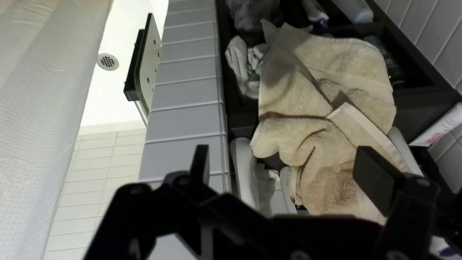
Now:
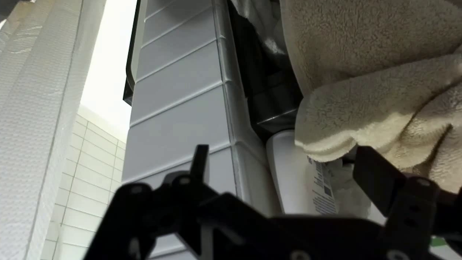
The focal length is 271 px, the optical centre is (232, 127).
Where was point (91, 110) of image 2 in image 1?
hidden
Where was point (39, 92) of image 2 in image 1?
[48, 64]
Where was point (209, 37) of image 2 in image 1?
[211, 74]
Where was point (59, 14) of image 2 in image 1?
[70, 5]
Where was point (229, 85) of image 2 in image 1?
[221, 104]
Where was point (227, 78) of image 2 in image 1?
[221, 101]
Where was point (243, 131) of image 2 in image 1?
[225, 130]
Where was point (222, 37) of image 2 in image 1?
[220, 76]
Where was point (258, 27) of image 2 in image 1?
[238, 77]
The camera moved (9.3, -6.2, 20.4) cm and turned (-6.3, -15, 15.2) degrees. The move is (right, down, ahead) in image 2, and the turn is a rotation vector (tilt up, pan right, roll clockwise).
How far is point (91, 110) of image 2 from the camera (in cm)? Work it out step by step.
Match in image 1: hidden, so can't triangulate
Depth: about 146.0 cm
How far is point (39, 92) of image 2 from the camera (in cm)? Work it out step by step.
Match in image 1: (48, 64)
Lens distortion: small
Without the rotation = (48, 64) rotated by (6.3, 15, -15.2) degrees = (123, 79)
Parallax in x = 123 - 39 = 84 px
Pixels from centre = 123 - 232 = -109 px
Depth = (focal length * move right - pixels from centre * move ahead) / parallax = (271 * 9.3 - (-109) * 20.4) / 84 = (2520.3 - (-2223.6)) / 84 = 4743.9 / 84 = 56.5 cm
